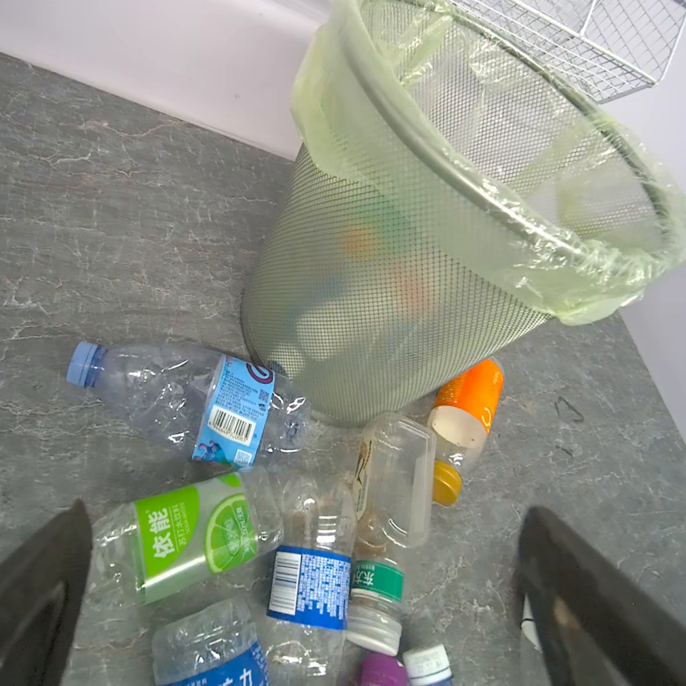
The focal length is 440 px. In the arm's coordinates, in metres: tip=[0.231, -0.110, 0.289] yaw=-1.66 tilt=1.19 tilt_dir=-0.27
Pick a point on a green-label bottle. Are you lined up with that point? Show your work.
Green-label bottle: at (187, 539)
Going straight down, the gripper lands at: (119, 632)
Gap right in the image ≈ 0.025 m
Gap up in the image ≈ 0.043 m
Image right, in the arm's axes = (cos(yaw), sin(yaw)) = (cos(-1.66), sin(-1.66)) = (-0.089, -0.996)
Image up, in the arm's axes = (-sin(yaw), cos(yaw)) = (0.996, -0.089)
Move = gap right × image right + gap up × image up = 0.025 × (-0.089, -0.996) + 0.043 × (0.996, -0.089) = (0.041, -0.029) m
Goal = tip + move = (0.231, -0.110) + (0.041, -0.029) = (0.272, -0.139) m
Distance to move = √(0.041² + (-0.029)²) = 0.050 m
Lined up (within 0.02 m)? 0.050 ≥ 0.02, so no
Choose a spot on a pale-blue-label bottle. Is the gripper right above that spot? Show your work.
Pale-blue-label bottle: at (195, 407)
Going straight down, the gripper lands at: (119, 632)
Gap right in the image ≈ 0.021 m
Gap up in the image ≈ 0.131 m
Image right, in the arm's axes = (cos(yaw), sin(yaw)) = (cos(-1.66), sin(-1.66)) = (-0.089, -0.996)
Image up, in the arm's axes = (-sin(yaw), cos(yaw)) = (0.996, -0.089)
Move = gap right × image right + gap up × image up = 0.021 × (-0.089, -0.996) + 0.131 × (0.996, -0.089) = (0.129, -0.033) m
Goal = tip + move = (0.231, -0.110) + (0.129, -0.033) = (0.360, -0.143) m
Distance to move = √(0.129² + (-0.033)²) = 0.133 m
Lined up (within 0.02 m)? 0.133 ≥ 0.02, so no
